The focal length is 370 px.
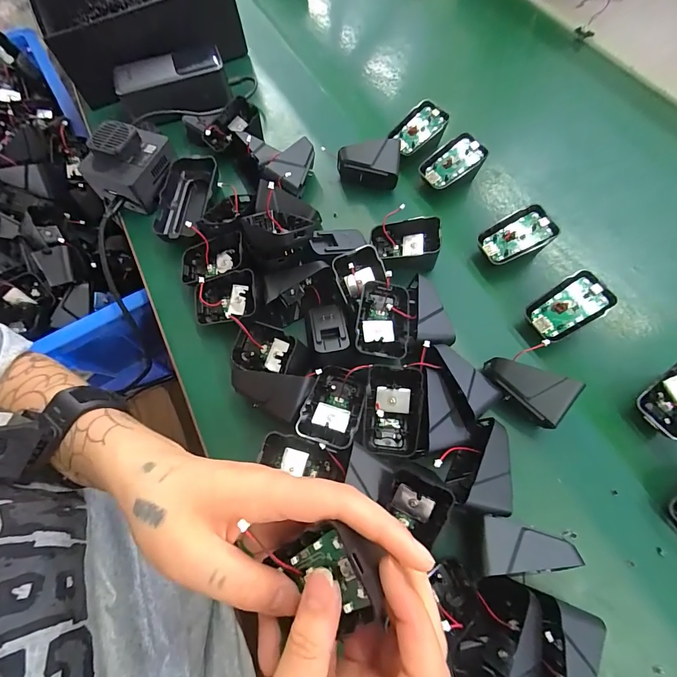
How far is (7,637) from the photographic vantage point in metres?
0.173

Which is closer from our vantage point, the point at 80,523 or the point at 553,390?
the point at 80,523

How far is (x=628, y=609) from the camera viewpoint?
26.0 centimetres

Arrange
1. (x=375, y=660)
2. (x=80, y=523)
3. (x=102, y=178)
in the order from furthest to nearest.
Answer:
(x=102, y=178) > (x=80, y=523) > (x=375, y=660)

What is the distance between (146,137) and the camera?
0.403 m

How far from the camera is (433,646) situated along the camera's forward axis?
0.485ft

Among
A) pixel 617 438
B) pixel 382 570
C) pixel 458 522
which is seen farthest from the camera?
pixel 617 438

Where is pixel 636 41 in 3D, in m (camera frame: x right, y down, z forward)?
(0.487, -0.486, 0.607)

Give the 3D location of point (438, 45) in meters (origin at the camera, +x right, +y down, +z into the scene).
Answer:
(0.221, -0.646, 0.818)

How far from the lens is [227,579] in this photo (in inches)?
6.64

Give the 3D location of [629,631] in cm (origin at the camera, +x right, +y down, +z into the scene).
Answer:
(20.0, 20.1, 25.5)

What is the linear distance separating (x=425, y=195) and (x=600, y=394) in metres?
0.277

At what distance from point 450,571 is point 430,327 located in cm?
18.1

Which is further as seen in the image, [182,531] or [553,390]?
[553,390]

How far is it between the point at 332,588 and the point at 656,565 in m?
0.264

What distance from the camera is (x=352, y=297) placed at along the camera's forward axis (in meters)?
0.356

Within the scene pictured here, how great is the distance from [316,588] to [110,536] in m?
0.219

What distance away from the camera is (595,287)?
0.335 metres

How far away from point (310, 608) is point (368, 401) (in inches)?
6.46

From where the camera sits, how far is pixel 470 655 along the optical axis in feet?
0.810

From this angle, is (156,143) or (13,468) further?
(156,143)

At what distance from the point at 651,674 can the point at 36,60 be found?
42.14 inches

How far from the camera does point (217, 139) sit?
44.4cm
